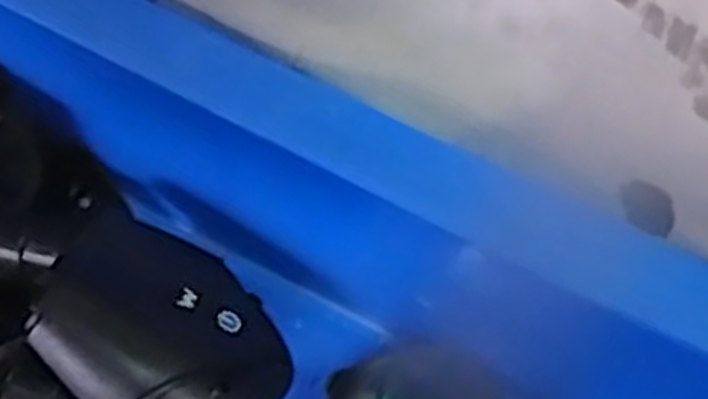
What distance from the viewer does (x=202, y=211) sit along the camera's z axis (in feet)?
0.932

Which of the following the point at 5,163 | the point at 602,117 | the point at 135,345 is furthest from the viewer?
the point at 5,163

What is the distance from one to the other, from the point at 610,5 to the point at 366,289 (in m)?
0.105

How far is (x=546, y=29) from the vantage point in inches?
8.48

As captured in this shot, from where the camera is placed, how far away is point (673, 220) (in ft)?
0.709

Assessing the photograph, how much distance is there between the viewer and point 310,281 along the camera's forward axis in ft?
0.933

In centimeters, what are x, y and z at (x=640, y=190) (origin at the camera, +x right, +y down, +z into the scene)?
(5.7, -0.2, 21.8)

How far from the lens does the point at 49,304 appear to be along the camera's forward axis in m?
0.235

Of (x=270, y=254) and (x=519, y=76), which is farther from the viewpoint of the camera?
(x=270, y=254)

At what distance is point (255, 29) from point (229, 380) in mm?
78

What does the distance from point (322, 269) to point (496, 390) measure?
5.4cm

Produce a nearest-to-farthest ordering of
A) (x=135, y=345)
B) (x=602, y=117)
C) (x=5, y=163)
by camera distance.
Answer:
(x=602, y=117)
(x=135, y=345)
(x=5, y=163)

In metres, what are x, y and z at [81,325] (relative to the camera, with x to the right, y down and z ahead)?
(-0.060, 0.027, 0.235)

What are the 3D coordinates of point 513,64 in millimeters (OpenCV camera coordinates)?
(33, -28, 222)

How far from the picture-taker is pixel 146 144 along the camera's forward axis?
0.915 feet

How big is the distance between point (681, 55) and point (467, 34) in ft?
0.146

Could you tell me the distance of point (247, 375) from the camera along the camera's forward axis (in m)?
0.248

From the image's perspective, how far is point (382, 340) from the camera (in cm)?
28.0

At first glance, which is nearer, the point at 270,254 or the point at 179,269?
the point at 179,269

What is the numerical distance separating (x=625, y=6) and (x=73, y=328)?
0.132 m

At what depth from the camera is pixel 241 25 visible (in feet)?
0.771

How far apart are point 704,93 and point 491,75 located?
45 millimetres

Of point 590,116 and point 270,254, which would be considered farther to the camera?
point 270,254
